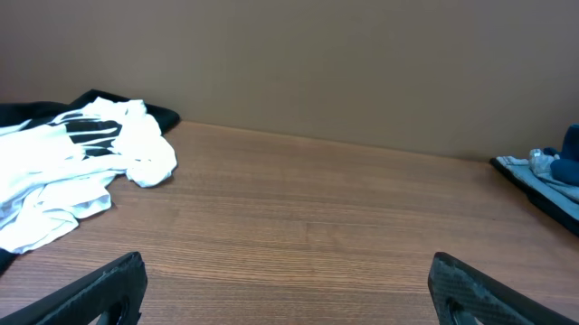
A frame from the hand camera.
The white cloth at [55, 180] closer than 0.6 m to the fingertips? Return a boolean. True
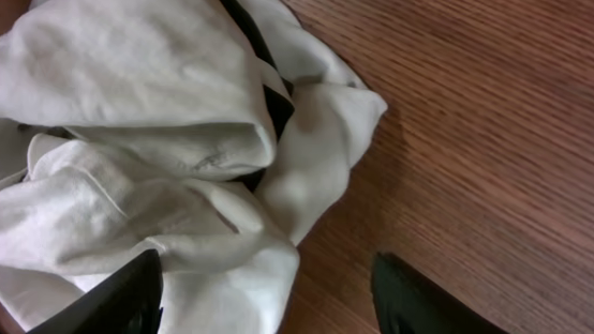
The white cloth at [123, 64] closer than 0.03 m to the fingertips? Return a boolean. False
